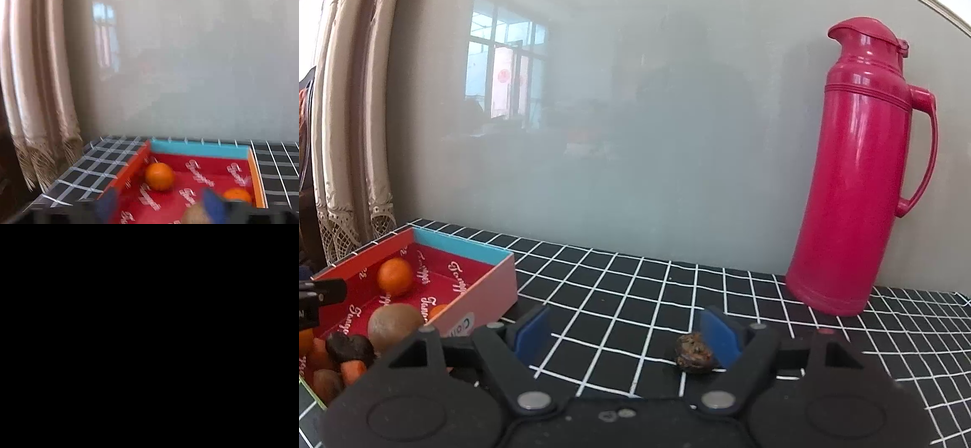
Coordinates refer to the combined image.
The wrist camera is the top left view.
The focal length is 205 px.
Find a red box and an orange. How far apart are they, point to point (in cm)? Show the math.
Red box: pixel (215, 169), depth: about 33.5 cm
Orange: pixel (159, 176), depth: about 30.2 cm
Difference across the image: about 9.3 cm
Depth difference = 33.5 - 30.2 = 3.3 cm
Distance = sqrt(difference across the image^2 + depth difference^2) = sqrt(9.3^2 + 3.3^2) = 9.9 cm
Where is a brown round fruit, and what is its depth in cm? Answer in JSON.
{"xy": [197, 223], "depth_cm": 20.0}
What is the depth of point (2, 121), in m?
0.51
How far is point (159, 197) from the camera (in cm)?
29.9
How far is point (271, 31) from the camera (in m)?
0.39
